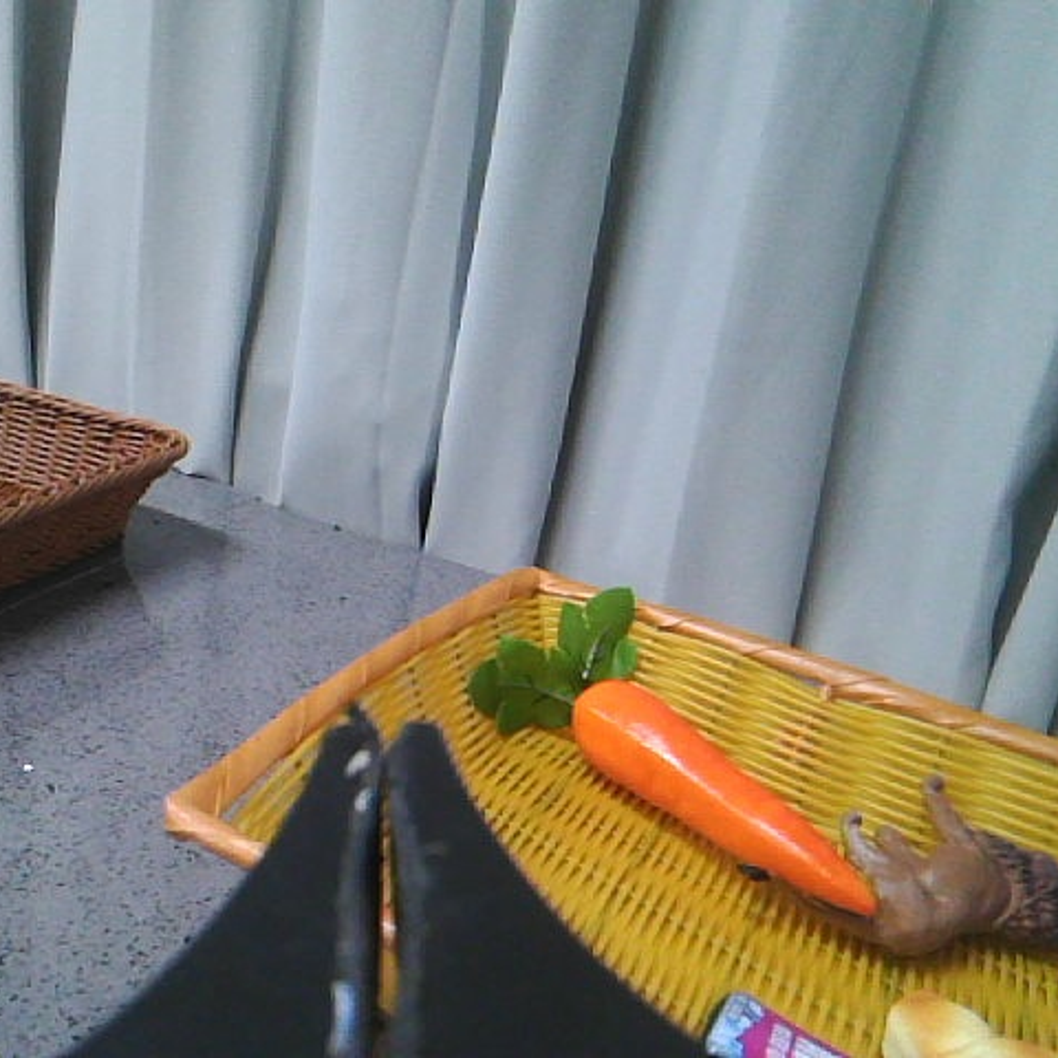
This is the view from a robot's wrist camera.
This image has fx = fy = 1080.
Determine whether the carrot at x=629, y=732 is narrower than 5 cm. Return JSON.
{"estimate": true}
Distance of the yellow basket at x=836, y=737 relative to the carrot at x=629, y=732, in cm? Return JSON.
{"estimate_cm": 9.6}
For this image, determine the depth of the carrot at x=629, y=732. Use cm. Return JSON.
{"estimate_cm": 46.1}
